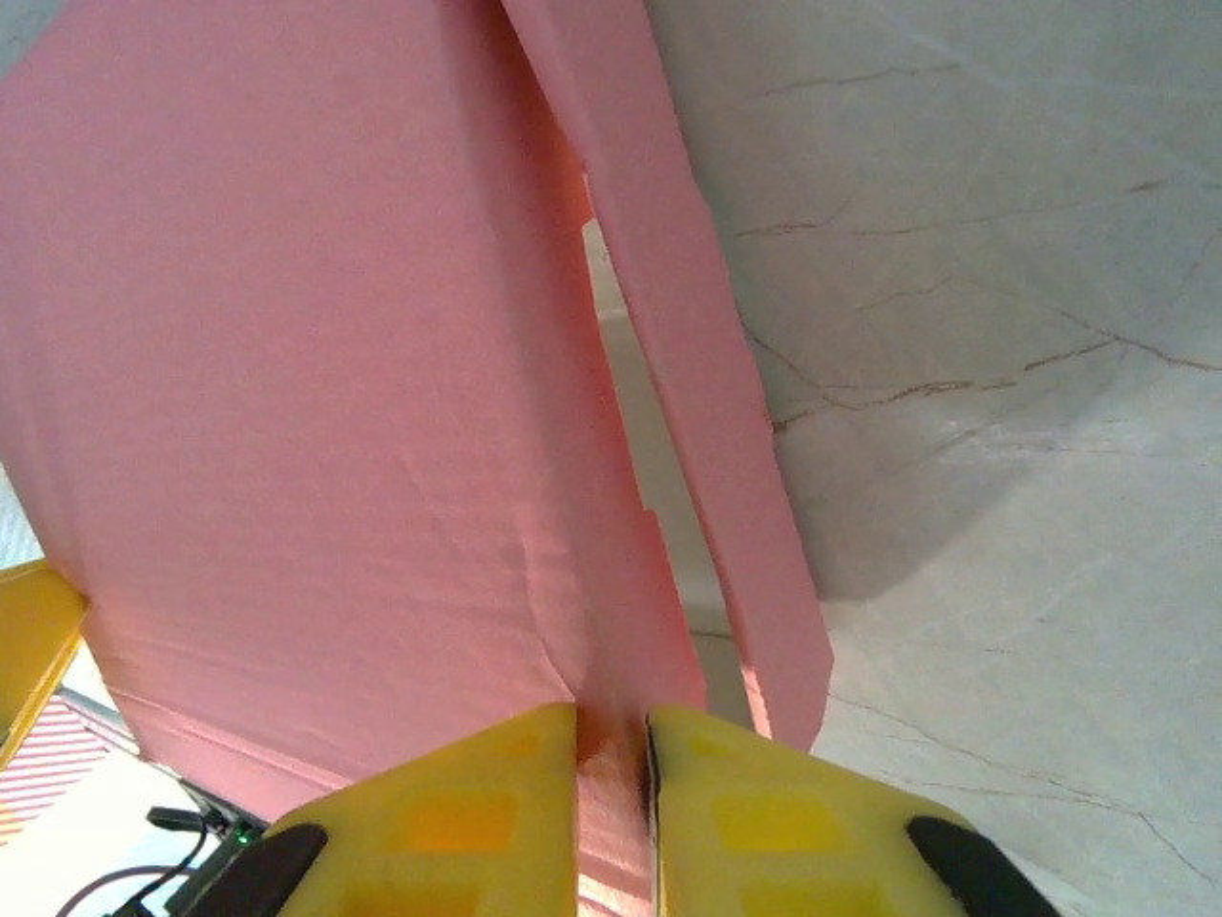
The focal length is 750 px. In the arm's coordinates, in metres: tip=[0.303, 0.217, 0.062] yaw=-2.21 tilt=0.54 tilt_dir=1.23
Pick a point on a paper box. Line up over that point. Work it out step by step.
Paper box: at (327, 383)
Spot straight below the gripper: (616, 740)
Gap right in the image ≈ -0.054 m
Gap up in the image ≈ 0.031 m
Image right, in the arm's axes = (cos(yaw), sin(yaw)) = (cos(-2.21), sin(-2.21)) = (-0.597, -0.803)
Image up, in the arm's axes = (-sin(yaw), cos(yaw)) = (0.803, -0.597)
Move = gap right × image right + gap up × image up = -0.054 × (-0.597, -0.803) + 0.031 × (0.803, -0.597) = (0.057, 0.025) m
New position = tip + move = (0.303, 0.217) + (0.057, 0.025) = (0.360, 0.242) m
Distance to move = √(0.057² + 0.025²) = 0.062 m
Lined up before moving (within 0.02 m)? 0.062 ≥ 0.02, so no
